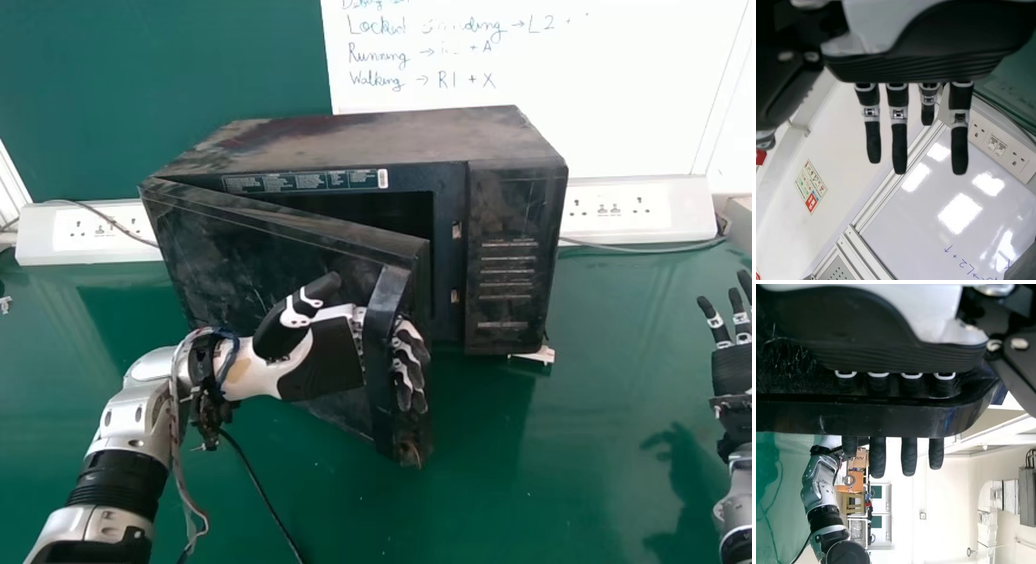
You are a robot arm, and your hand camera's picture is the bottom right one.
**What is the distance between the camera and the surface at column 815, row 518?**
About 35.7 centimeters.

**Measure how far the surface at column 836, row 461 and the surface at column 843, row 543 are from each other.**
About 19.1 centimeters, straight-line.

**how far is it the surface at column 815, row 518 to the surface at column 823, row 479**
Around 8.2 centimeters.

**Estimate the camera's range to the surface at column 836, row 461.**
I'd estimate 46.4 centimeters.

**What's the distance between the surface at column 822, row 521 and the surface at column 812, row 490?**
That's roughly 6.6 centimeters.

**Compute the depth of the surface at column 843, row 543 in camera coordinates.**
I'd estimate 31.0 centimeters.

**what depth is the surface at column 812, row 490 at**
38.9 centimeters or so.

